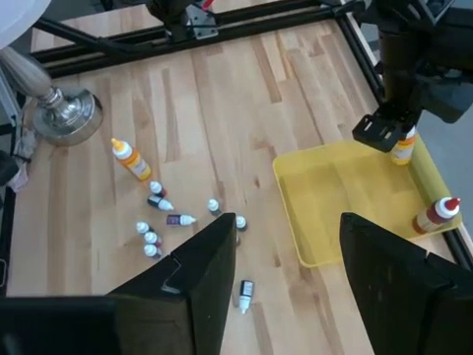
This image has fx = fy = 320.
Left of the end effector or right of it, where's the red-tipped bottle at (438, 215)?

right

Project the fingertip-to-red-tipped bottle at (438, 215) vector onto the approach axis: how long is it? Don't use digits.

thirty-two centimetres

